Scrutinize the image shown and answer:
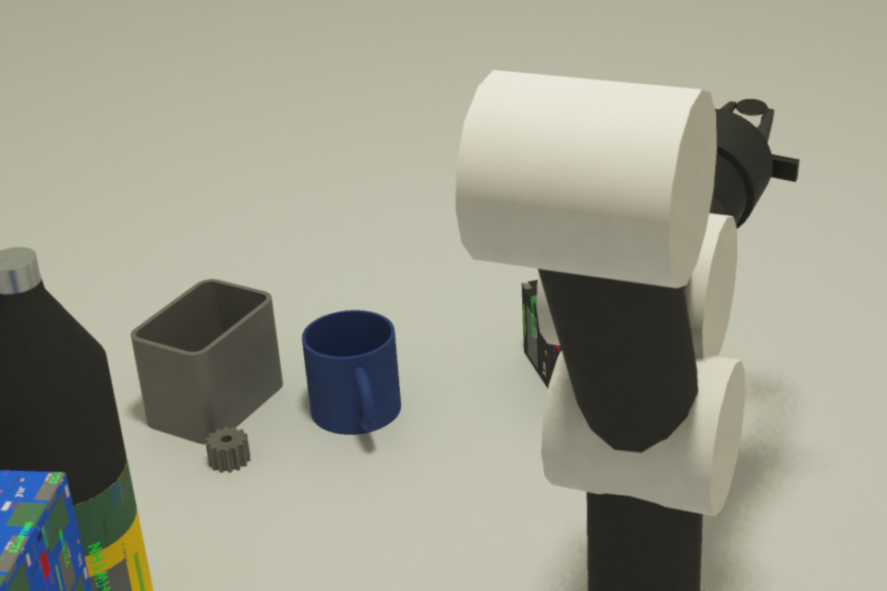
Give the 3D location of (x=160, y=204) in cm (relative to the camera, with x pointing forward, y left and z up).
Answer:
(167.8, 31.2, 10.0)

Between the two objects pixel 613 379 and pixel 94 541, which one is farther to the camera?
pixel 94 541

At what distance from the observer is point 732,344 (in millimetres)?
1361

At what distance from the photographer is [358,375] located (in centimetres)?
123.0

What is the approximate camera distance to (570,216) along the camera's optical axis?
27.08 inches

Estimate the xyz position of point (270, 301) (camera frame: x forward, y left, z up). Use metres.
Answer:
(1.299, 0.148, -0.005)

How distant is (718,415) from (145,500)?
0.54m

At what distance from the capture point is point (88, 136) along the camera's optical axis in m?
1.85

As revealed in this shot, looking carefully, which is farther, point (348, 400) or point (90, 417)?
point (348, 400)

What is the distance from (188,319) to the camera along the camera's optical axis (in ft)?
4.35

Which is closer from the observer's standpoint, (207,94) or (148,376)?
(148,376)

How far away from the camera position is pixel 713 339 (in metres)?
0.92

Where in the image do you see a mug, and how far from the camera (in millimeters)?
[352,380], 1247 millimeters

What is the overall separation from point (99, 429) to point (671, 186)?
1.451 feet

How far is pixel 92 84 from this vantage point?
2.00 m

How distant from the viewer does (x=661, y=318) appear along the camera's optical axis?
0.78 metres

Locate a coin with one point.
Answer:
[751,107]

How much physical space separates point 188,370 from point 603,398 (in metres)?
0.50

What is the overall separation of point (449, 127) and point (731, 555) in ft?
2.71
